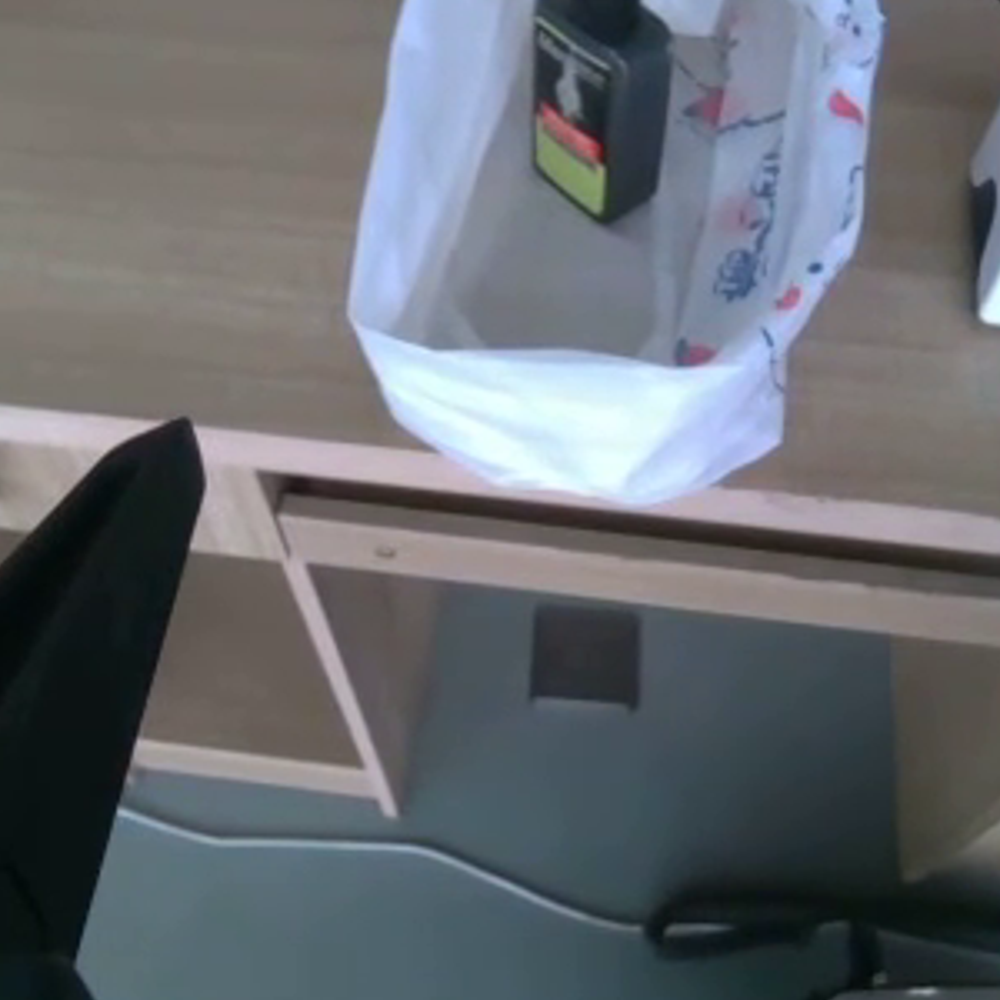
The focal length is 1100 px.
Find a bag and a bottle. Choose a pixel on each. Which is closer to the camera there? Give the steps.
Bag: at (588, 391), depth: about 36.7 cm
Bottle: at (601, 41), depth: about 44.7 cm
Depths: 36.7 < 44.7
Answer: bag
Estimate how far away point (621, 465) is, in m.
0.395
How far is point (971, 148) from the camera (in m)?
0.553
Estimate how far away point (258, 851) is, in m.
1.047
